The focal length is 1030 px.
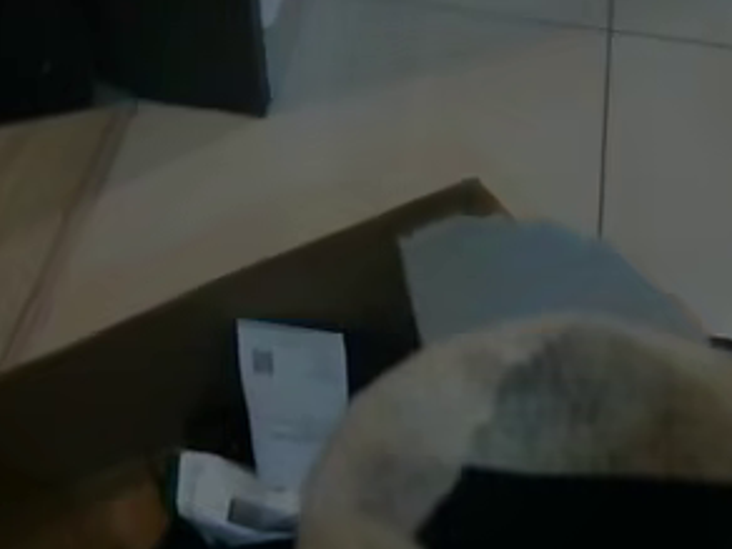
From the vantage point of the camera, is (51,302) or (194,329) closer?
(194,329)

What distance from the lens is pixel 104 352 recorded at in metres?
0.634

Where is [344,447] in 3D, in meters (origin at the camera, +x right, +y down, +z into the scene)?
(-0.002, 0.016, 0.091)

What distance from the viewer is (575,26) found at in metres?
1.011

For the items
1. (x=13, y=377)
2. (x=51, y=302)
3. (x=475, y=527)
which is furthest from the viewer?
(x=51, y=302)

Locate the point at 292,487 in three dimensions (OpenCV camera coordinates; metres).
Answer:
(-0.046, 0.133, 0.629)

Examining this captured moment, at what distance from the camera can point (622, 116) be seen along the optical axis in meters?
0.938

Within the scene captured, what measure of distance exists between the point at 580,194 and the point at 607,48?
0.633 ft

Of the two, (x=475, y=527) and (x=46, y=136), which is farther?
(x=46, y=136)

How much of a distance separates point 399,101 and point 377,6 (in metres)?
0.137

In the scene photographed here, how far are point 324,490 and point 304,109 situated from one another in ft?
2.898

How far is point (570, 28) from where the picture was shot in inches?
39.70

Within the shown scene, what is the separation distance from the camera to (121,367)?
0.651m

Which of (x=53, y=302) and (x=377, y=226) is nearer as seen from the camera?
(x=377, y=226)

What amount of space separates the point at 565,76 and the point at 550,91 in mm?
26

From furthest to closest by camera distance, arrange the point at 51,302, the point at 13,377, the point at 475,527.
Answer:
1. the point at 51,302
2. the point at 13,377
3. the point at 475,527

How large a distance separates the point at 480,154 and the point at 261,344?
0.342m

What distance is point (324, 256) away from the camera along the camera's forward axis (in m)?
0.660

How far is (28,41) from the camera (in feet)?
2.903

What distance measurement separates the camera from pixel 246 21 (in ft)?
2.852

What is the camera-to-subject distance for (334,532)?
0.084m

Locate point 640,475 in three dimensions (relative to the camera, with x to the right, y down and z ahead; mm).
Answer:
(24, 18, 86)

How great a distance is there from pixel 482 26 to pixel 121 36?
35.0 cm
